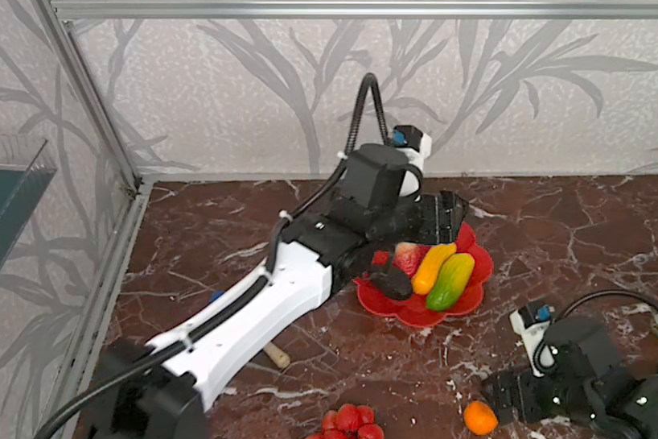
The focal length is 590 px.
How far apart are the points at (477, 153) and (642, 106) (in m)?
0.330
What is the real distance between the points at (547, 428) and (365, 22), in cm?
72.3
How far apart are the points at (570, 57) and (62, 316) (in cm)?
101.2
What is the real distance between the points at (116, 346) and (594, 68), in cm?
94.1
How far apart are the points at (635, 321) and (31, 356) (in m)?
1.004
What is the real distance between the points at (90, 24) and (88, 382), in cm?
59.6
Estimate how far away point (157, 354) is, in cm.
47.3
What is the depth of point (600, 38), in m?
1.044
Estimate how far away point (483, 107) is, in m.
1.153
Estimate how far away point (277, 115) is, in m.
1.154
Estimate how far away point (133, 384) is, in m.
0.508
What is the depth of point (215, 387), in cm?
49.4
